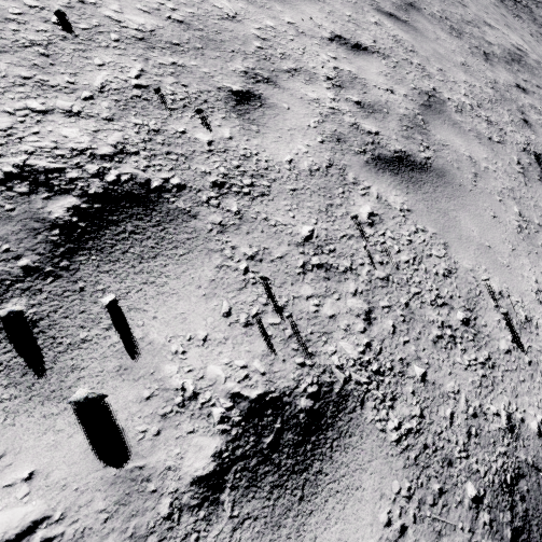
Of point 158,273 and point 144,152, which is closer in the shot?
point 158,273

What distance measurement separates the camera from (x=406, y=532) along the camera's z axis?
1.16 m

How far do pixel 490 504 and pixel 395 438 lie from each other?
521 mm

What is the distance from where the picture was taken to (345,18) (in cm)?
438

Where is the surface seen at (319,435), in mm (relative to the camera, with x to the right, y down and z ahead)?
(177, 603, 1221)

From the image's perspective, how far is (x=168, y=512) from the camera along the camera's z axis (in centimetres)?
91

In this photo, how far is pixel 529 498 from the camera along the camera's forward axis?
1502mm

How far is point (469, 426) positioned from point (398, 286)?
0.77 meters

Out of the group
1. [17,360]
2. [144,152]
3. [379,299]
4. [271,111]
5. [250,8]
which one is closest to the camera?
[17,360]

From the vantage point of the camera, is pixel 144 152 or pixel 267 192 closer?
pixel 144 152

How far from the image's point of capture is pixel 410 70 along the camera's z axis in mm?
4375

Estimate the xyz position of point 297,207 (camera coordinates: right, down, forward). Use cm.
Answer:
(15, -34, 190)

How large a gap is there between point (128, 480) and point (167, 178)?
119cm

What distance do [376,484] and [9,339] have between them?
1287mm

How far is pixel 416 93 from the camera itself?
4010 millimetres

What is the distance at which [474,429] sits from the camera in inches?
62.2

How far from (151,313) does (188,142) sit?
3.23ft

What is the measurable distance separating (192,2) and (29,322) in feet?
9.49

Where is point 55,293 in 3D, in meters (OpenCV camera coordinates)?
(-0.68, 0.07, 1.10)

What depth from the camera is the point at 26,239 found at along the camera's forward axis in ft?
3.80

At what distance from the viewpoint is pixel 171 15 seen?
2556 millimetres

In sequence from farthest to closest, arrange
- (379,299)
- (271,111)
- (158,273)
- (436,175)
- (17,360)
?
(436,175)
(271,111)
(379,299)
(158,273)
(17,360)

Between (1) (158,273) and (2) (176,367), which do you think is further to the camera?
(1) (158,273)
